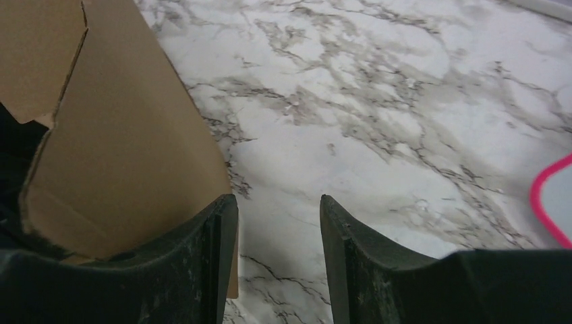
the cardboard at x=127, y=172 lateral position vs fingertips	left: 6 cm
